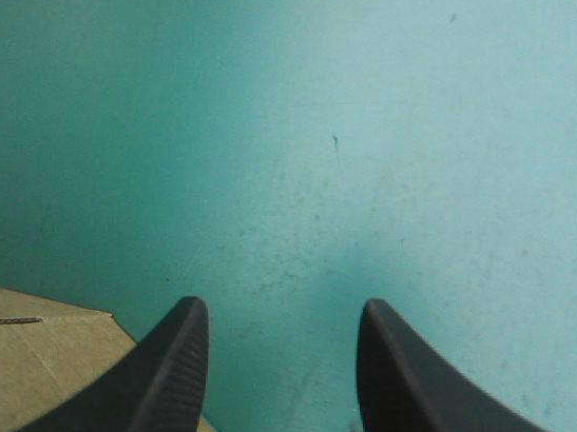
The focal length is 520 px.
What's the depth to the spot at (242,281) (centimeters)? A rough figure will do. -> 28 centimeters
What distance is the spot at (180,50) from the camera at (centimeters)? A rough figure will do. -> 29 centimeters
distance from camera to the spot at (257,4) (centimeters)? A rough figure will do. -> 29 centimeters
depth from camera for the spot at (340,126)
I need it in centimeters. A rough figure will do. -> 28 centimeters
